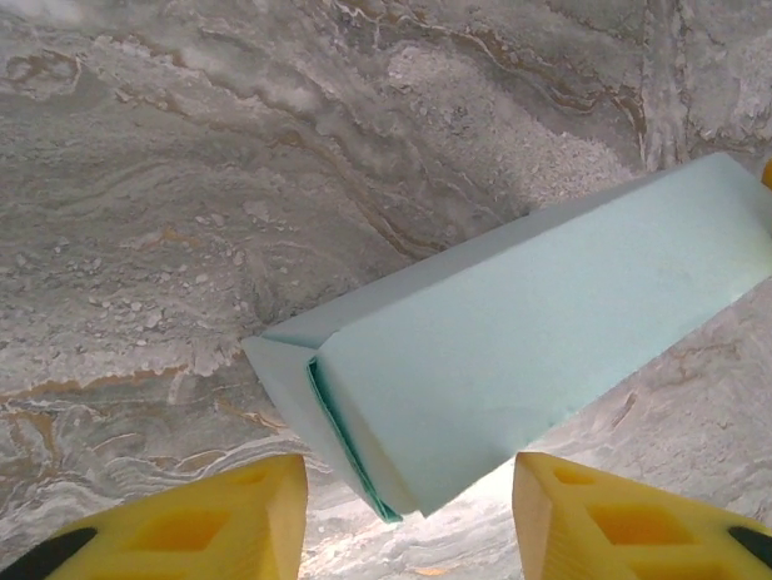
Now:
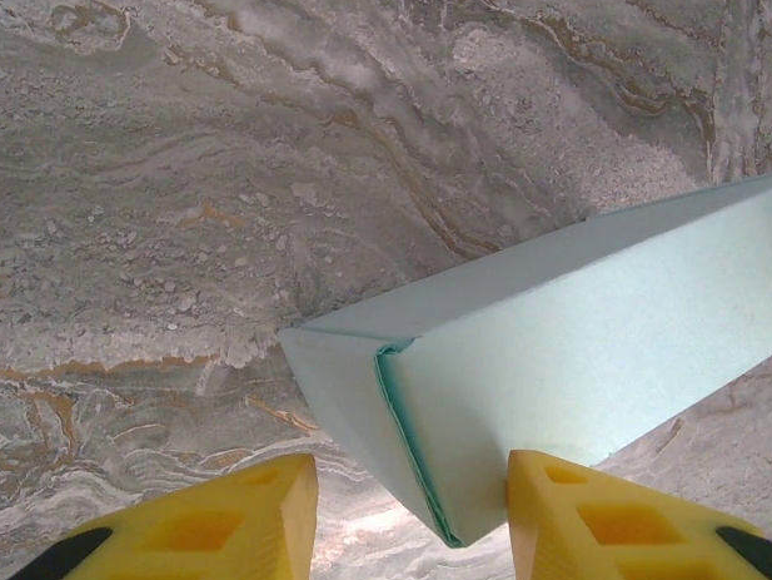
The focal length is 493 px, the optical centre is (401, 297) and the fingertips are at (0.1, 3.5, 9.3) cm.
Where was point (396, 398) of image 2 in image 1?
[325, 391]
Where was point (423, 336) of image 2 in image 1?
[337, 332]
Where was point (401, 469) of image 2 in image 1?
[341, 455]
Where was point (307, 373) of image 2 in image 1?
[269, 376]
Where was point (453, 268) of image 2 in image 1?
[402, 269]
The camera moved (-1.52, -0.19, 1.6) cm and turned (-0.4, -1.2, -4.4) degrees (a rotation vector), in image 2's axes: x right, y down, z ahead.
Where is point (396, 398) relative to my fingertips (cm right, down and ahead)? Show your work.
In image 1: (325, 391)
Lens distortion: small
Corrected for the turn = (325, 391) rotated by (0.4, 1.2, 4.4) degrees = (329, 381)
Parallax in x = 329 - 396 = -67 px
Pixels from centre = 329 - 401 = -72 px
Depth = (focal length × move right - pixels from centre × move ahead) / parallax = (493 × (-1.52) - (-72) × 1.6) / (-67) = (-749.36 - (-115.2)) / (-67) = -634.16 / (-67) = 9.5 cm
Right of the camera = (x - centre x) × depth / focal length = (396 - 401) × 9.5 / 493 = -0.1 cm
Down from the camera = (y - centre y) × depth / focal length = (398 - 297) × 9.5 / 493 = 1.9 cm
Offset = (right, down, depth) - fingertips = (-0.1, 1.9, 9.5) - (0.1, 3.5, 9.3) = (-0.2, -1.6, 0.2) cm
Between the fingers? maybe
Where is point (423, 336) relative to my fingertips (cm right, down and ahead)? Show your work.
In image 1: (337, 332)
Lens distortion: small
Corrected for the turn = (337, 332) rotated by (0.4, 1.2, 4.4) degrees = (345, 324)
Parallax in x = 345 - 423 = -78 px
Pixels from centre = 345 - 401 = -56 px
Depth = (focal length × move right - pixels from centre × move ahead) / parallax = (493 × (-1.52) - (-56) × 1.6) / (-78) = (-749.36 - (-89.6)) / (-78) = -659.76 / (-78) = 8.5 cm
Right of the camera = (x - centre x) × depth / focal length = (423 - 401) × 8.5 / 493 = 0.4 cm
Down from the camera = (y - centre y) × depth / focal length = (336 - 297) × 8.5 / 493 = 0.7 cm
Offset = (right, down, depth) - fingertips = (0.4, 0.7, 8.5) - (0.1, 3.5, 9.3) = (0.3, -2.8, -0.8) cm
Between the fingers? no
